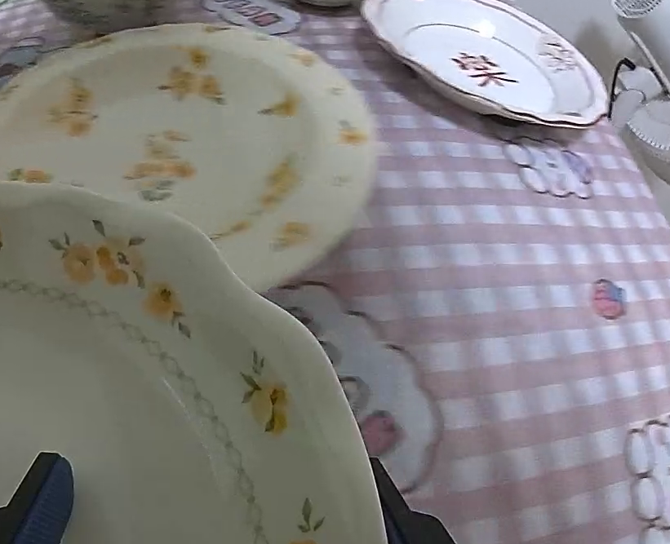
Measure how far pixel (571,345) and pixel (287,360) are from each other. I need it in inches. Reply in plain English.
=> 6.6 in
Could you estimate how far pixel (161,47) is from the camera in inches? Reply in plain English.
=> About 10.2 in.
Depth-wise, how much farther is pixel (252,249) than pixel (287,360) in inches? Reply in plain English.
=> Close to 2.9 in.
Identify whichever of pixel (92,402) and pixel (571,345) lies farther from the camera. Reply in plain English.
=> The farther one is pixel (571,345).
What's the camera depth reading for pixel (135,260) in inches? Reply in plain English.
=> Looks like 4.6 in.
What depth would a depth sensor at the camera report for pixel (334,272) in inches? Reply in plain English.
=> Maybe 8.5 in.
